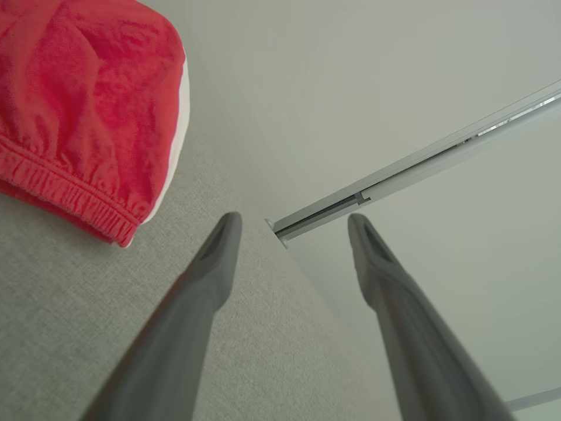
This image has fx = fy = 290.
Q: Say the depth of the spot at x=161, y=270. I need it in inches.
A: ~9.1 in
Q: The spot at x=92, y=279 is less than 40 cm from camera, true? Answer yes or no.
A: Yes
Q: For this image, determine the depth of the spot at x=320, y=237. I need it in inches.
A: ~31.3 in
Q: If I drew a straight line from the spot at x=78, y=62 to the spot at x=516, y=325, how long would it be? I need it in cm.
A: ~118.6 cm
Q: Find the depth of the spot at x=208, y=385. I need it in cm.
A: ~22.1 cm
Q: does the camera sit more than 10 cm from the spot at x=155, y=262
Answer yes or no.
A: Yes
